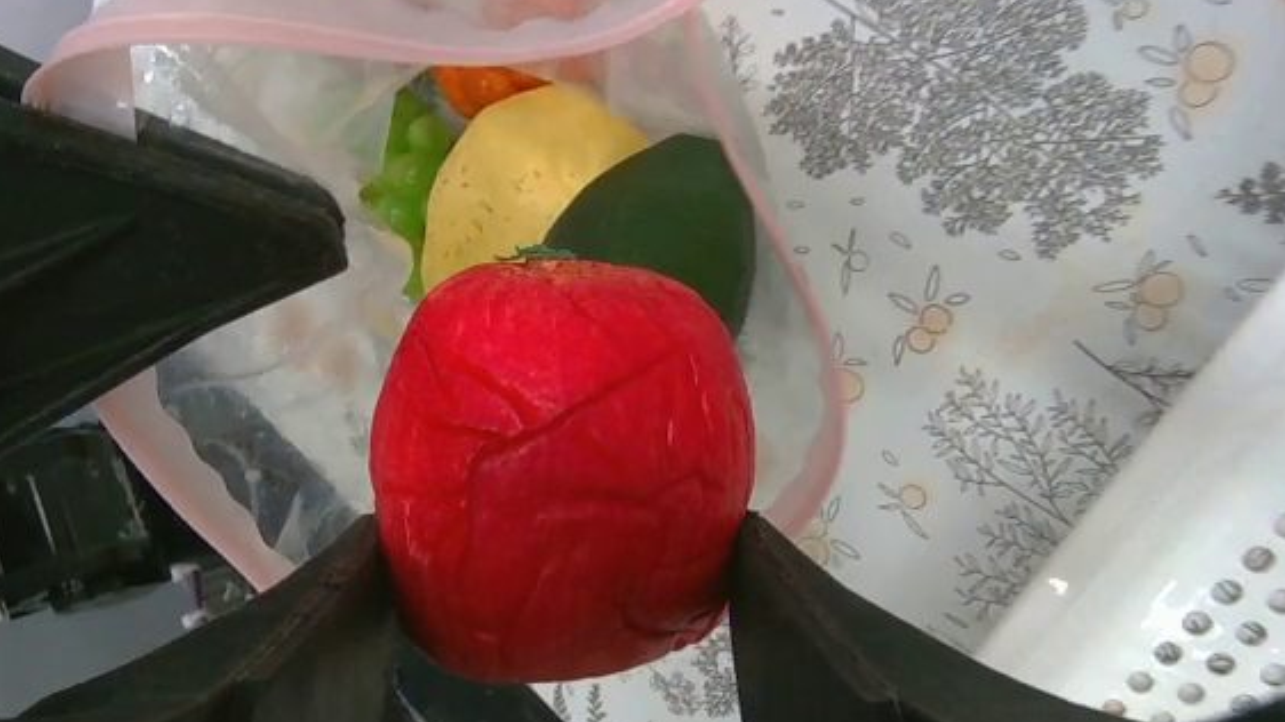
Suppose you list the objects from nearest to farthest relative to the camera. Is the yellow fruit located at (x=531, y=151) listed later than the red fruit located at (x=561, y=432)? Yes
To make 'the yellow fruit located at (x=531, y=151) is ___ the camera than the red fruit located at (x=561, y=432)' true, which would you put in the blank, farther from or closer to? Farther from
